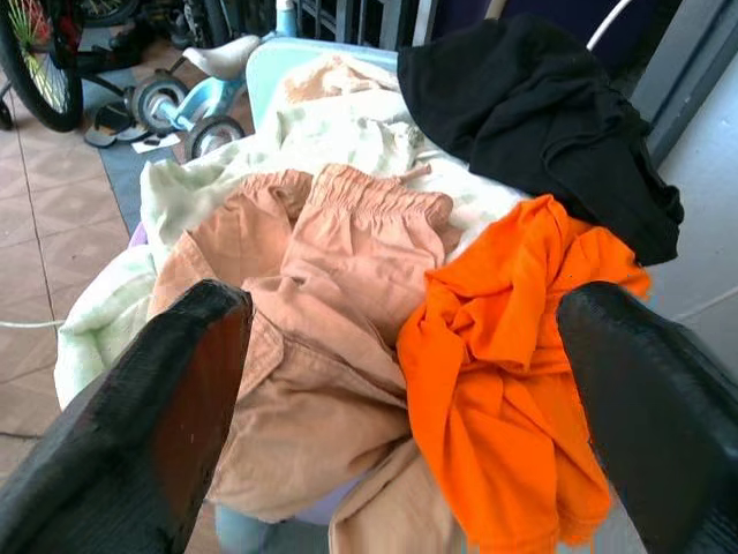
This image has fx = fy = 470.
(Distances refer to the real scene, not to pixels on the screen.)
* **point (623, 167) to point (236, 435) dist:** 288 mm
* **point (640, 88) to point (84, 125) dist:** 1429 mm
* **point (152, 252) to point (83, 392) dist:** 248 mm
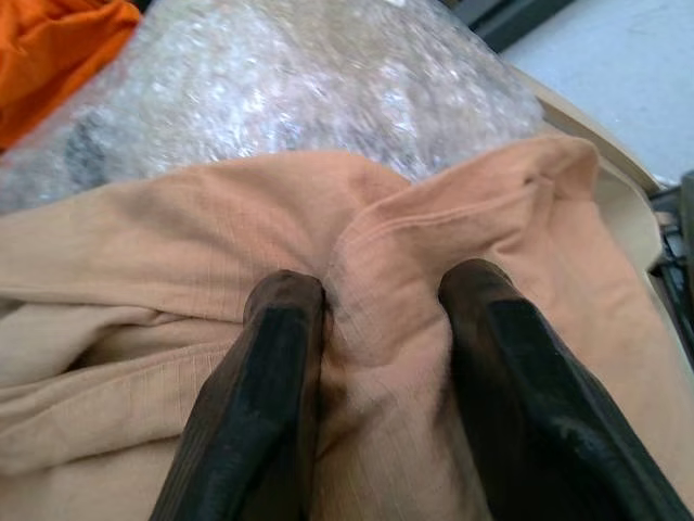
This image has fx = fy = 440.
* **point (209, 183) to point (246, 107) dist:** 33 mm
* **point (578, 229) to point (61, 468) dist:** 139 mm
* **point (233, 111) to point (202, 331) dist:** 66 mm
